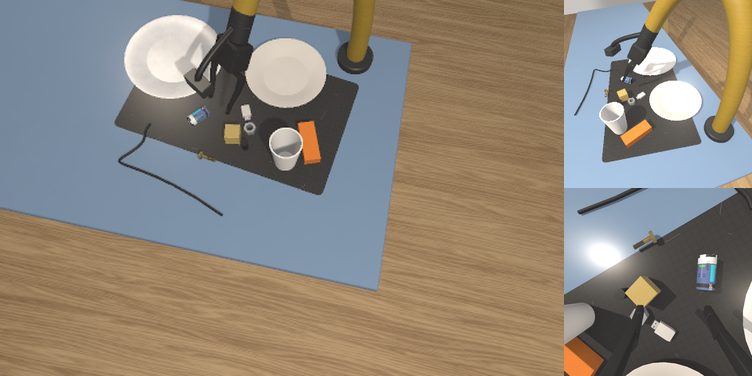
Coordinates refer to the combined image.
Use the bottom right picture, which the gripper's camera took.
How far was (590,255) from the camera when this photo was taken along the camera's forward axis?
0.20 metres

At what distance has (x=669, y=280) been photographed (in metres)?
0.18

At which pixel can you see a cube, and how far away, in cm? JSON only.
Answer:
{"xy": [642, 291], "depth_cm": 14.9}

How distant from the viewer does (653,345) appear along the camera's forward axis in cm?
18.4

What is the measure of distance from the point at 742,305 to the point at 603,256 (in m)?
0.25

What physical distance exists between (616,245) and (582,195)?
0.12m

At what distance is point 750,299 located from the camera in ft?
0.46

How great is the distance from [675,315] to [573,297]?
19.8 centimetres

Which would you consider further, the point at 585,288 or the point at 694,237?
the point at 585,288

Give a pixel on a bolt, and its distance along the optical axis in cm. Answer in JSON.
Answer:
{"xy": [645, 240], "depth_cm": 16.8}

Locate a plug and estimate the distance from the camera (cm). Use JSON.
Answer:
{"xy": [663, 330], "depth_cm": 17.1}

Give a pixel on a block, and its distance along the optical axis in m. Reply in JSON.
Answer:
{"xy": [577, 358], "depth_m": 0.182}

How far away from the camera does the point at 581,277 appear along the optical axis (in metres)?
0.21

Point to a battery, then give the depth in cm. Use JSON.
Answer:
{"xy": [706, 272], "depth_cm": 14.1}

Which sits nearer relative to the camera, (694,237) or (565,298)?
(694,237)

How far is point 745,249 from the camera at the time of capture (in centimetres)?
15.4

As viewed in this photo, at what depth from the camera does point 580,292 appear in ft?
0.68

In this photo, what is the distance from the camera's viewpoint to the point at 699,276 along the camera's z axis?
14.8 cm

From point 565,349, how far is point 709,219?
321 millimetres

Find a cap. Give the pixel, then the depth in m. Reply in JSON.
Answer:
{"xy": [621, 293], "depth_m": 0.165}

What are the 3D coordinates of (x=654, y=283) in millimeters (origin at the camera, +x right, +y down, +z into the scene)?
(-5, 3, 181)

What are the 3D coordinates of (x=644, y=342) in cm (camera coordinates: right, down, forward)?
(-2.3, 10.7, 18.6)
